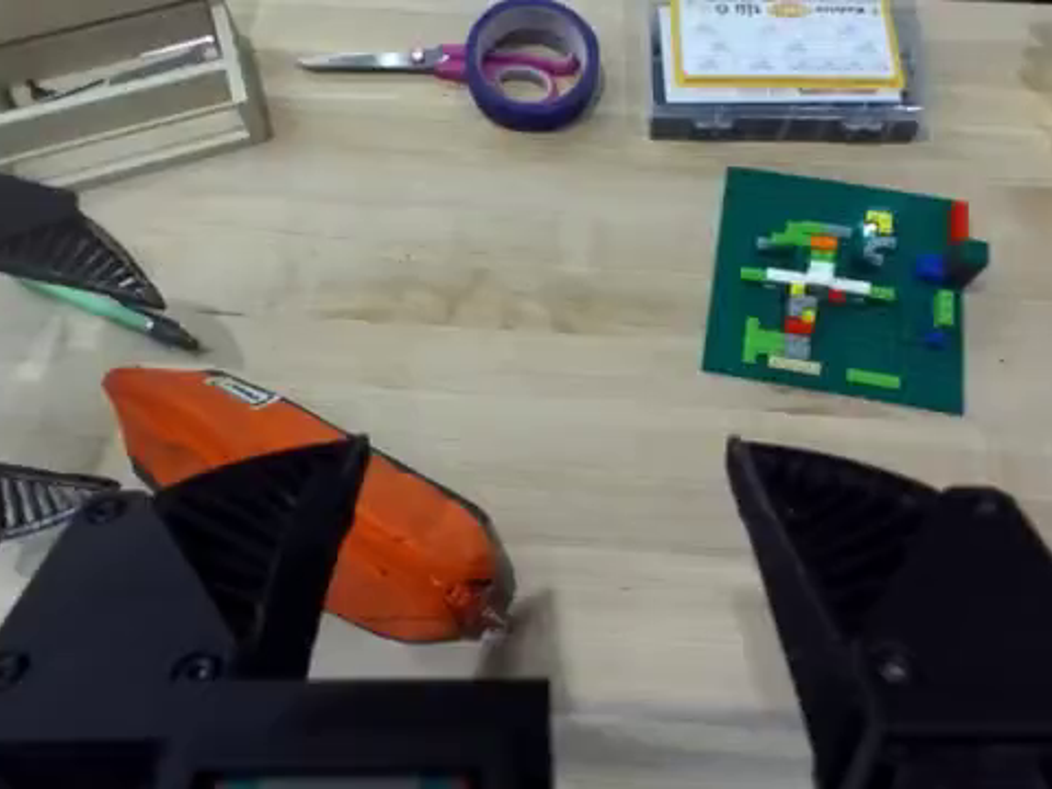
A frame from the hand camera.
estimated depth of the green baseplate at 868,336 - 51.1 cm
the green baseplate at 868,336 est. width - 15.5 cm
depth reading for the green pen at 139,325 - 51.5 cm
